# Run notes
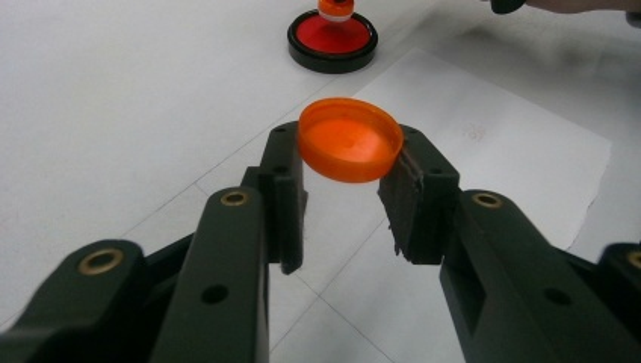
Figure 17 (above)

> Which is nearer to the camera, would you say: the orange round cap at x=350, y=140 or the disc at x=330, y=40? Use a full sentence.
The nearer to the camera, of the orange round cap at x=350, y=140 and the disc at x=330, y=40, is the orange round cap.
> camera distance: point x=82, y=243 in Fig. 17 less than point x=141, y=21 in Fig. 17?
Yes
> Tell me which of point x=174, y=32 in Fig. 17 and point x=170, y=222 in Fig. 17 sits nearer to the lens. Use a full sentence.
Comparing point x=174, y=32 in Fig. 17 with point x=170, y=222 in Fig. 17, the nearer to the camera is point x=170, y=222 in Fig. 17.
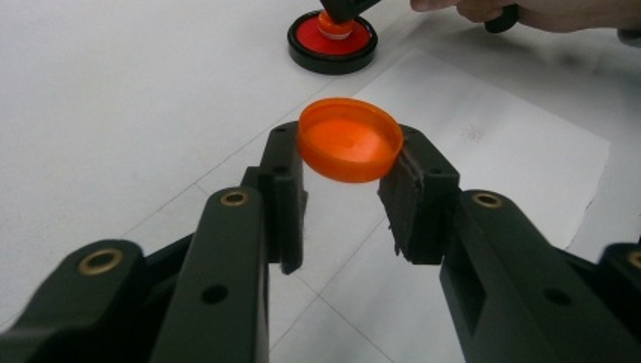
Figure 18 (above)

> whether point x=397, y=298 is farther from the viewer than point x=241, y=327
Yes
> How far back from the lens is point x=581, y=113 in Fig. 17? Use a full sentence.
Looking through the camera, point x=581, y=113 in Fig. 17 is about 228 millimeters away.
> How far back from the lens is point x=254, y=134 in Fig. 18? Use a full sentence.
Seen from the camera, point x=254, y=134 in Fig. 18 lies at a depth of 206 millimeters.
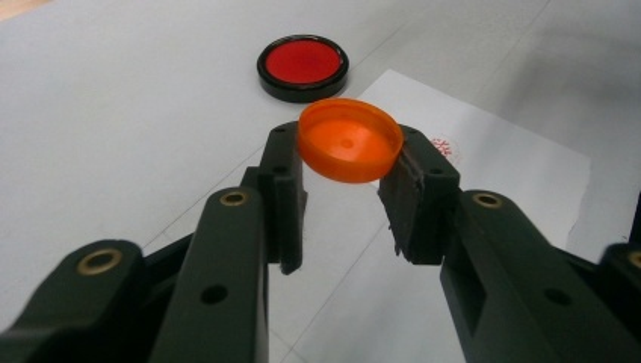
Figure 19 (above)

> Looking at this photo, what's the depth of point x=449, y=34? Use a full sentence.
The distance from the camera to point x=449, y=34 comes out to 291 millimeters.
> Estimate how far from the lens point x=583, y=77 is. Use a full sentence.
Point x=583, y=77 is at a depth of 256 millimeters.
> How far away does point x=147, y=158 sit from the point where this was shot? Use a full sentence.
The picture puts point x=147, y=158 at a depth of 207 millimeters.
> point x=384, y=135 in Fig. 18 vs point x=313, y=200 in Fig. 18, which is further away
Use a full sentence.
Of the pair point x=384, y=135 in Fig. 18 and point x=313, y=200 in Fig. 18, the one farther out is point x=313, y=200 in Fig. 18.
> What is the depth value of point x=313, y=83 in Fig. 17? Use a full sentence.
In camera coordinates, point x=313, y=83 in Fig. 17 has a depth of 234 millimeters.
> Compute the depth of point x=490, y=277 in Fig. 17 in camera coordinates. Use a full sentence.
The distance from the camera to point x=490, y=277 in Fig. 17 comes out to 63 millimeters.
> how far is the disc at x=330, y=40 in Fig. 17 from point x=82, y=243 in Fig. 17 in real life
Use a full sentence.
The vector from point x=82, y=243 in Fig. 17 to the disc at x=330, y=40 in Fig. 17 has a length of 202 millimeters.
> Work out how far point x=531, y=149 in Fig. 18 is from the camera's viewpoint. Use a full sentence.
Looking through the camera, point x=531, y=149 in Fig. 18 is about 208 millimeters away.
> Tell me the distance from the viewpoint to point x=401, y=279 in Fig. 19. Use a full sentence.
The camera sees point x=401, y=279 in Fig. 19 at a depth of 163 millimeters.
